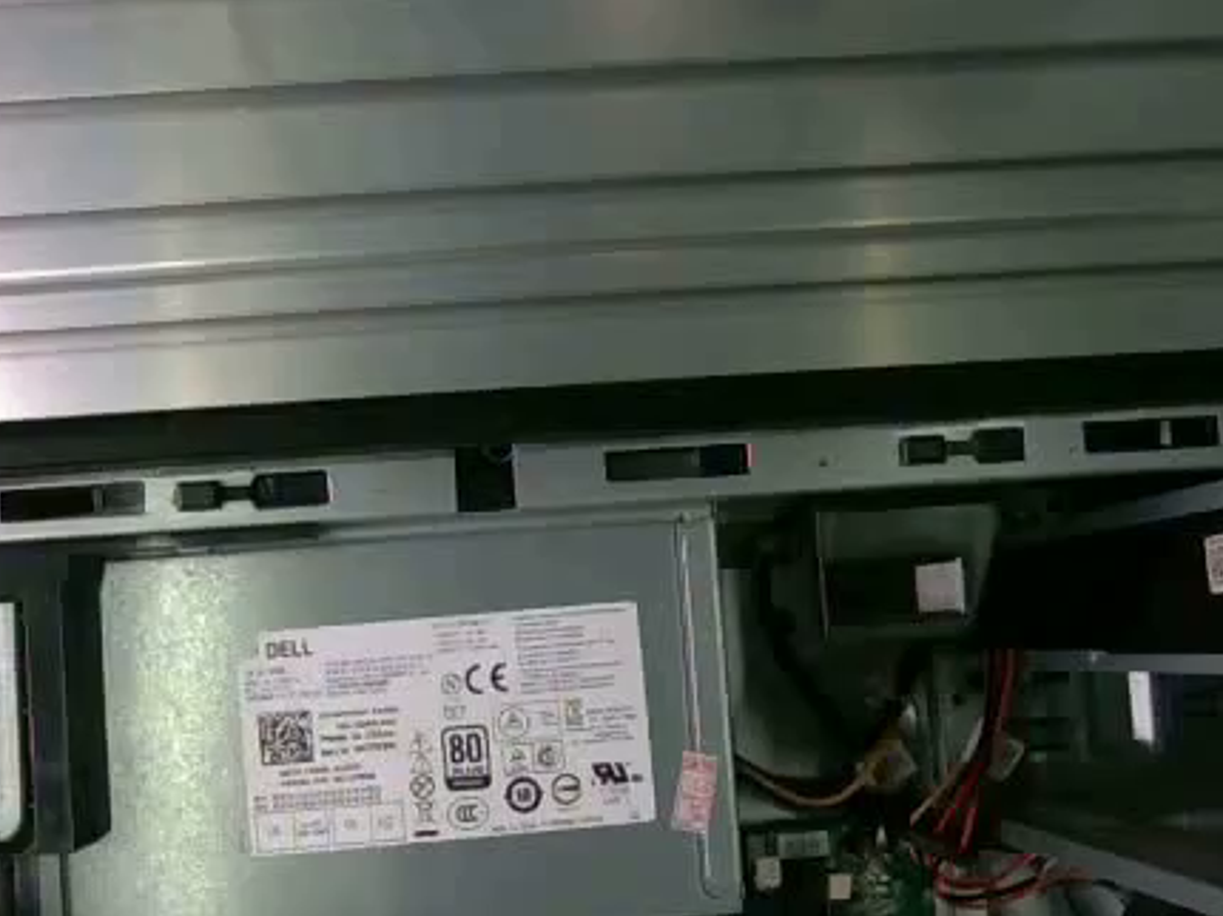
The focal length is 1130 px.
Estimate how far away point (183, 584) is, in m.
0.21
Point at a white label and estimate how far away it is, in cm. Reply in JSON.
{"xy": [473, 723], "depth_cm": 21.6}
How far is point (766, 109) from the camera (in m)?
0.39
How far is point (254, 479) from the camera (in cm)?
20.7
